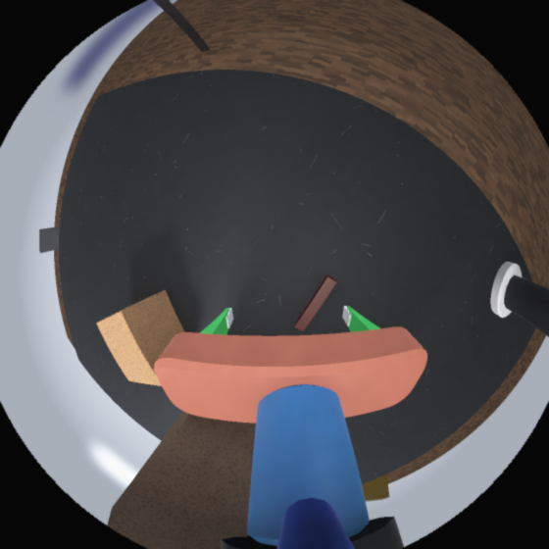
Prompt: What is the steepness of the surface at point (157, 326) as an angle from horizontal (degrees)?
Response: 90

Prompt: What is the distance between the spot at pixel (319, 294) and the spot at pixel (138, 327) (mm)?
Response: 217

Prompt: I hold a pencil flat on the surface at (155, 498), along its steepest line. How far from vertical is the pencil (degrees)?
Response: 0

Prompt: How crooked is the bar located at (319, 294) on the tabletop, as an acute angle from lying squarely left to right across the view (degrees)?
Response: 62

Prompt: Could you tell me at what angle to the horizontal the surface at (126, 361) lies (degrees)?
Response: 0

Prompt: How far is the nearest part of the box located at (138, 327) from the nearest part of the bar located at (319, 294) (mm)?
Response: 167

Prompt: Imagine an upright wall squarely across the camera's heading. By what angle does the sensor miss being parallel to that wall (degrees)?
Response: 73

